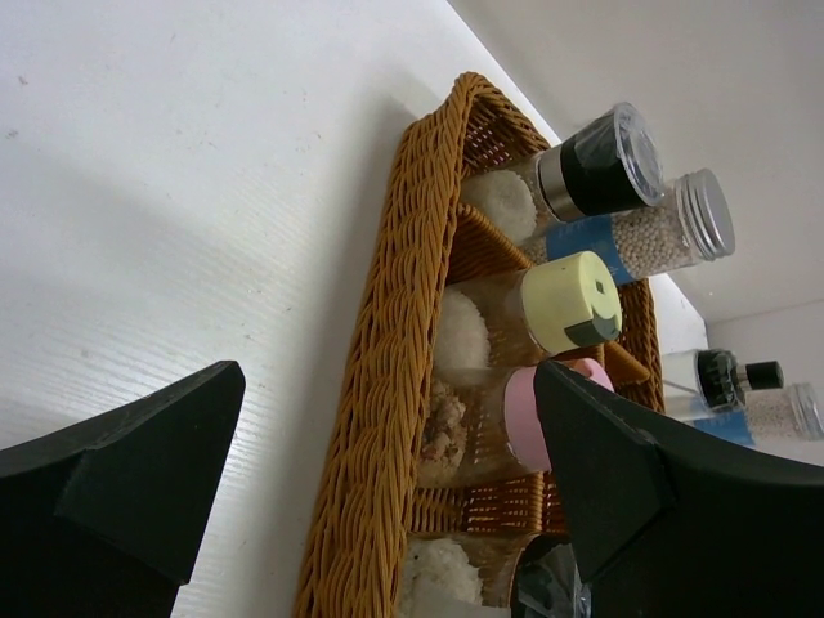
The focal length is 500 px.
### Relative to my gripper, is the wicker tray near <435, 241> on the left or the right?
right

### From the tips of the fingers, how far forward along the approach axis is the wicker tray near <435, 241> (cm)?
roughly 10.8 cm

